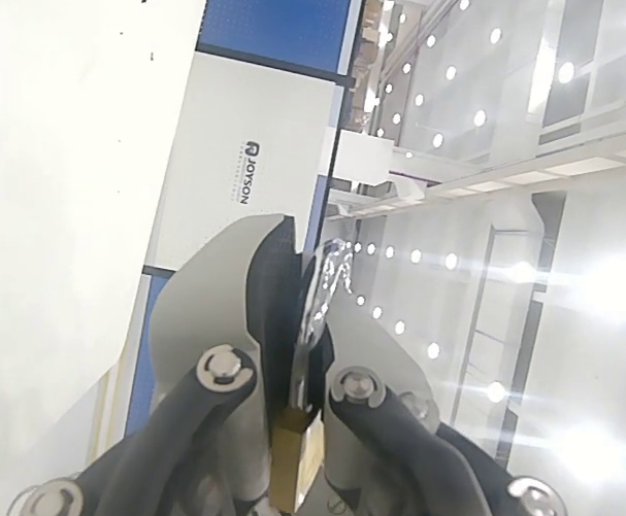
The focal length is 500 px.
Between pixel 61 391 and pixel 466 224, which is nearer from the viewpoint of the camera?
pixel 61 391

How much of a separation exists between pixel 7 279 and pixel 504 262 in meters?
6.02

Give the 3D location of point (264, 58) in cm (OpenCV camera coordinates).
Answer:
(-29.6, -122.2, 301.2)

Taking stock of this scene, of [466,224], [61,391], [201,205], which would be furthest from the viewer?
[466,224]

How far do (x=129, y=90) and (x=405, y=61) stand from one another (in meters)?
8.96

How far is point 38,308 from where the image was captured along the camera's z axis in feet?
1.16

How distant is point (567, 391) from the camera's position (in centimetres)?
441.8

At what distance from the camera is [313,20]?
2.96 metres

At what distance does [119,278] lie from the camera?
0.58m

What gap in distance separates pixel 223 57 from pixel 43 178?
9.781ft

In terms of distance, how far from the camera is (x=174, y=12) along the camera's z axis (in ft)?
1.74

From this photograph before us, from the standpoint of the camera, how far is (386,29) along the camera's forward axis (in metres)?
8.69

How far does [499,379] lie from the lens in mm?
5476

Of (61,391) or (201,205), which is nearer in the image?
(61,391)

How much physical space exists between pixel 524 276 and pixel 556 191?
98.0 centimetres

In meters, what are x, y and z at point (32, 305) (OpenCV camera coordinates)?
(-0.199, 0.034, 0.342)

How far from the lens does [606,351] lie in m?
4.15

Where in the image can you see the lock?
(294, 459)
